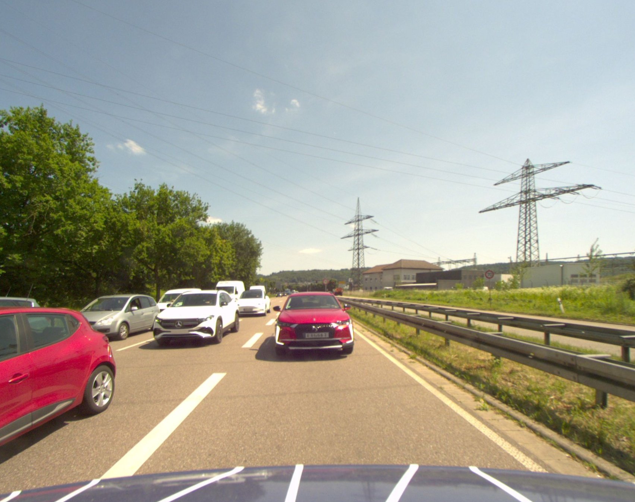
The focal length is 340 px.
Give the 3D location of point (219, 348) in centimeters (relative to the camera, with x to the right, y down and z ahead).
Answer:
(-295, 288, 957)

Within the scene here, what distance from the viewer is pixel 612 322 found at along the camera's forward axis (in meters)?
17.6

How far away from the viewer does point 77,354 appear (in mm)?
3831

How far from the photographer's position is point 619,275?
78273mm

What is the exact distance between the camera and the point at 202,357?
8200 millimetres

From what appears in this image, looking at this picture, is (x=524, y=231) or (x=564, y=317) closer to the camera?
(x=564, y=317)

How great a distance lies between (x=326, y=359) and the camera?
25.4ft

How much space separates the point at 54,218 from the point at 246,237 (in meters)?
37.0

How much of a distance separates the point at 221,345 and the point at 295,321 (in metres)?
3.82

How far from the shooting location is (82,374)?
3.76 m

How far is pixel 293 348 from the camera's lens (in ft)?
24.4

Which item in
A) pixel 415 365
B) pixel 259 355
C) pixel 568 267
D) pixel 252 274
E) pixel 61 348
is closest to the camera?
pixel 61 348

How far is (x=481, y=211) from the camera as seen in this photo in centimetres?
7003

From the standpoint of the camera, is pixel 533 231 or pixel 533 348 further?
pixel 533 231

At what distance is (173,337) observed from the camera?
8728mm

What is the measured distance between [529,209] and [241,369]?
217 feet

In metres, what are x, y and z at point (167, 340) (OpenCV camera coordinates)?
(-4.20, 2.49, 8.95)

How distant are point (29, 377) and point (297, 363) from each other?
513 cm

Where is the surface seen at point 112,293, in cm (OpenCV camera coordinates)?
(-2418, 504, 3808)

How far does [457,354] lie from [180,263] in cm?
2571

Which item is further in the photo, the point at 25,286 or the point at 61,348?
the point at 25,286

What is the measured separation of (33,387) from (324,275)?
1618 inches

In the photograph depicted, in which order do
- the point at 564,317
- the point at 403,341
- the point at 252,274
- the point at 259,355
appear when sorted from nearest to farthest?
the point at 259,355 < the point at 403,341 < the point at 564,317 < the point at 252,274
